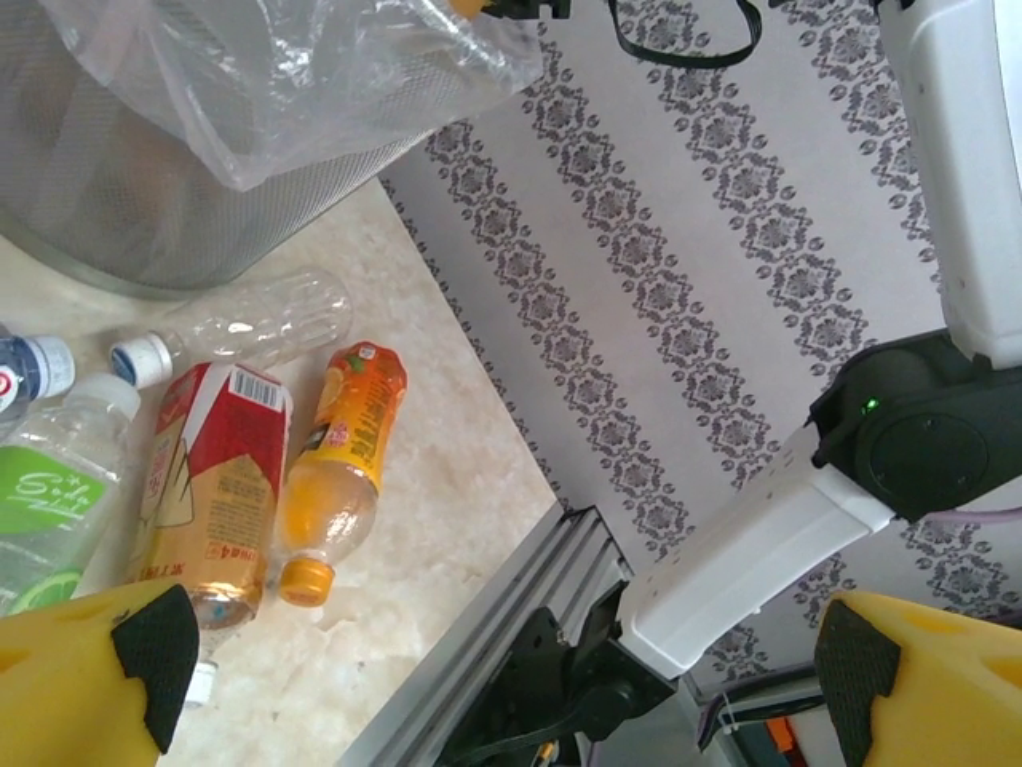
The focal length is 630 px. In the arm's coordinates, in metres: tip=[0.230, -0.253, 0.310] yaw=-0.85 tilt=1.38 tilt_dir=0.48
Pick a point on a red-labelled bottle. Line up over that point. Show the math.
Red-labelled bottle: at (216, 480)
Going straight down, the gripper lands: left of the image
Gap right in the image: about 0.038 m
Gap up in the image: about 0.161 m
Image right, in the arm's axes = (cos(yaw), sin(yaw)) = (cos(-0.85), sin(-0.85)) = (0.660, -0.751)
Image up, in the arm's axes = (-sin(yaw), cos(yaw)) = (0.751, 0.660)
Move = gap right * image right + gap up * image up = 0.038 * (0.660, -0.751) + 0.161 * (0.751, 0.660) = (0.146, 0.078) m
New position = tip + move = (0.230, -0.253) + (0.146, 0.078) = (0.376, -0.175) m
Length of the move = sqrt(0.146^2 + 0.078^2) = 0.166 m
Lined up before the move (within 0.02 m)? 0.166 >= 0.02, so no
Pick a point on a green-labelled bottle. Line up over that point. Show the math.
Green-labelled bottle: at (40, 496)
Going straight down, the gripper lands: left of the image
Gap right in the image: about -0.028 m (measured parallel to the ground, though from here the point appears right of the landing spot)
Gap up in the image: about 0.115 m
Image right, in the arm's axes = (cos(yaw), sin(yaw)) = (cos(-0.85), sin(-0.85)) = (0.660, -0.751)
Image up, in the arm's axes = (-sin(yaw), cos(yaw)) = (0.751, 0.660)
Move = gap right * image right + gap up * image up = -0.028 * (0.660, -0.751) + 0.115 * (0.751, 0.660) = (0.068, 0.097) m
New position = tip + move = (0.230, -0.253) + (0.068, 0.097) = (0.298, -0.156) m
Length of the move = sqrt(0.068^2 + 0.097^2) = 0.118 m
Lined up before the move (within 0.02 m)? 0.118 >= 0.02, so no
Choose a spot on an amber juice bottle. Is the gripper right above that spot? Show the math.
Amber juice bottle: at (344, 464)
Going straight down, the gripper lands: left of the image
Gap right in the image: about 0.112 m
Gap up in the image: about 0.221 m
Image right, in the arm's axes = (cos(yaw), sin(yaw)) = (cos(-0.85), sin(-0.85)) = (0.660, -0.751)
Image up, in the arm's axes = (-sin(yaw), cos(yaw)) = (0.751, 0.660)
Move = gap right * image right + gap up * image up = 0.112 * (0.660, -0.751) + 0.221 * (0.751, 0.660) = (0.240, 0.062) m
New position = tip + move = (0.230, -0.253) + (0.240, 0.062) = (0.470, -0.191) m
Length of the move = sqrt(0.240^2 + 0.062^2) = 0.248 m
Lined up (within 0.02 m)? 0.248 >= 0.02, so no
